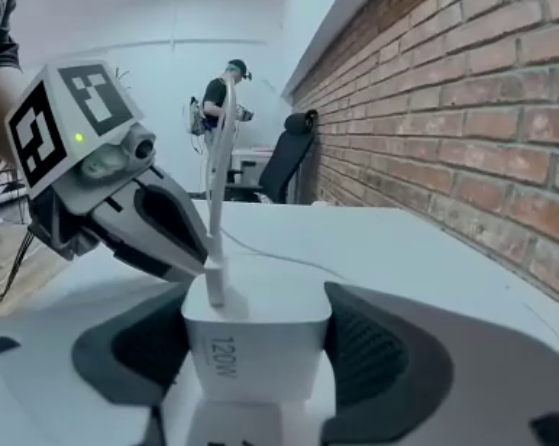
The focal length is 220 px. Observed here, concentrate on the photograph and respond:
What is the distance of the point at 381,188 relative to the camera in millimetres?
653

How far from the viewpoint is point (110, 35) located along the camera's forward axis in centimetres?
177.4

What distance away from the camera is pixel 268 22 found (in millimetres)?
2063

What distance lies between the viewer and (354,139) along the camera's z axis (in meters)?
0.841

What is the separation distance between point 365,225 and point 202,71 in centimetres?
283.9

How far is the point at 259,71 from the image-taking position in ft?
7.579

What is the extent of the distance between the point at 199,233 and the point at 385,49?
0.777 meters

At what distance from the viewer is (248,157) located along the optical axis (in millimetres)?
1901

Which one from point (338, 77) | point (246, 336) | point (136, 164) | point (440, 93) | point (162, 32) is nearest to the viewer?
point (246, 336)

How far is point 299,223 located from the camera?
16.72 inches

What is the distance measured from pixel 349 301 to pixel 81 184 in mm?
165

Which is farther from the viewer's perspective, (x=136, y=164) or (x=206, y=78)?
(x=206, y=78)

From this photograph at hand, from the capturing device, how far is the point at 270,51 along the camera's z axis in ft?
7.307

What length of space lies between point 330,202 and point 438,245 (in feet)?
2.528

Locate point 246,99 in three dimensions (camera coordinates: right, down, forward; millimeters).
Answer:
(-387, -1528, 2400)

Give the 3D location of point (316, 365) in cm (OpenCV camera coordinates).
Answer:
(1.7, 6.4, 9.4)

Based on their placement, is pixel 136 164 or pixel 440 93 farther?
pixel 440 93

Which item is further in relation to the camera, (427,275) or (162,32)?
(162,32)

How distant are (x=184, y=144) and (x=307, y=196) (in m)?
1.860

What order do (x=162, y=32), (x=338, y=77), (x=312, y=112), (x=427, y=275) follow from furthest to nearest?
1. (x=162, y=32)
2. (x=312, y=112)
3. (x=338, y=77)
4. (x=427, y=275)

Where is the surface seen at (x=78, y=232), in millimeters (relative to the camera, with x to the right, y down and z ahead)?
(-156, 15, 134)

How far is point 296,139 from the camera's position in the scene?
1433 mm

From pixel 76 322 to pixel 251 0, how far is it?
134.63 inches
